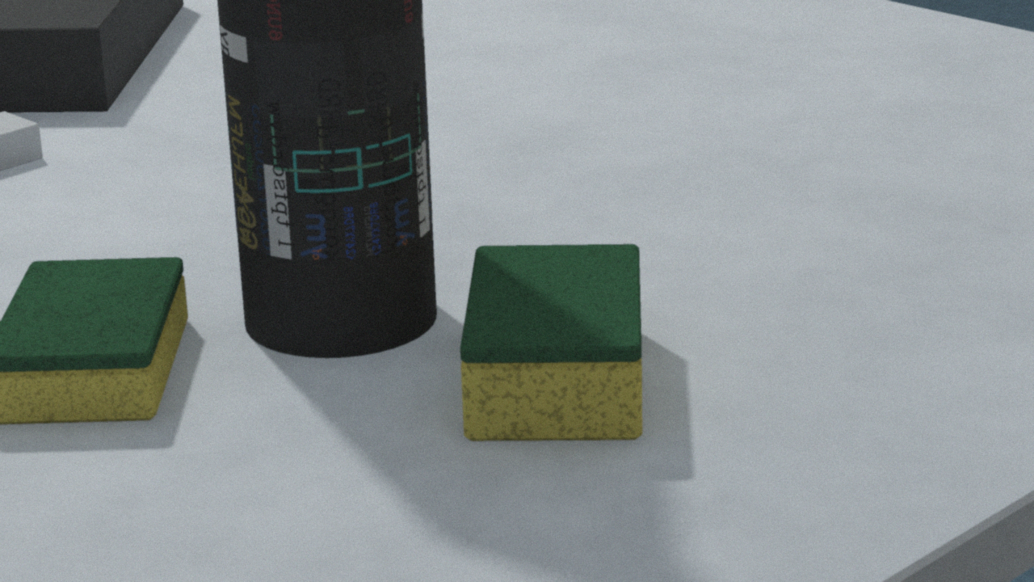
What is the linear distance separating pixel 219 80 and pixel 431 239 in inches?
13.75

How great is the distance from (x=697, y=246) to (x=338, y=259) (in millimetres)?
180

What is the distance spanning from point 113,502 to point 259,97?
0.530ft

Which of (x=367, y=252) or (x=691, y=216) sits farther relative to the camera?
(x=691, y=216)

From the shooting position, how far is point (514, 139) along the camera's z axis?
3.496 ft

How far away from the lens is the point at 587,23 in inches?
49.05

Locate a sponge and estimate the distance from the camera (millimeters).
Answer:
[90,339], 793 millimeters

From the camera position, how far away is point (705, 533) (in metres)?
0.70

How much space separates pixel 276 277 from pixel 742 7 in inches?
20.21

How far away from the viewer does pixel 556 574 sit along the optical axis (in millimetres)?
684

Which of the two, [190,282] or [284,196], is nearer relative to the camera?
[284,196]

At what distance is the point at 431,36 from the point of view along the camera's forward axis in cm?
123.1

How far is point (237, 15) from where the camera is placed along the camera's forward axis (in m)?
0.80

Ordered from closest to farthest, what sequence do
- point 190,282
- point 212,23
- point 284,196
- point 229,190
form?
point 284,196, point 190,282, point 229,190, point 212,23

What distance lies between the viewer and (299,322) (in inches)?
32.84

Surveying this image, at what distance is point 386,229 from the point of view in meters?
0.82

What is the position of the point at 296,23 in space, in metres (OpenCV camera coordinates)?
(-0.079, -0.095, 0.787)

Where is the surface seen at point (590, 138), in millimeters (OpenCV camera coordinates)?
(35, -73, 1064)
